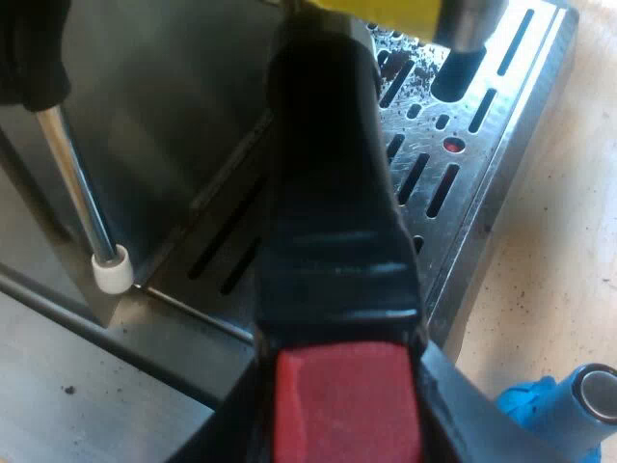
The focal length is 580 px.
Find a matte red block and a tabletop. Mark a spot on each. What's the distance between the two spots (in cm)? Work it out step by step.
Matte red block: at (347, 405), depth: about 8.5 cm
Tabletop: at (569, 241), depth: about 33.9 cm
Offset across the image: about 14.3 cm
Depth offset = 33.9 - 8.5 = 25.4 cm
Total distance = sqrt(offset across the image^2 + depth offset^2) = sqrt(14.3^2 + 25.4^2) = 29.1 cm
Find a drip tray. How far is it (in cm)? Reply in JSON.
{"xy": [525, 116], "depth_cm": 31.2}
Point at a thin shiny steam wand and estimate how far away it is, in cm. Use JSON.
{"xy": [72, 183], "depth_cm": 17.6}
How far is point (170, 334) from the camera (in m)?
0.240
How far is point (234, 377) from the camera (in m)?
0.098
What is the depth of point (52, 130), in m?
0.159
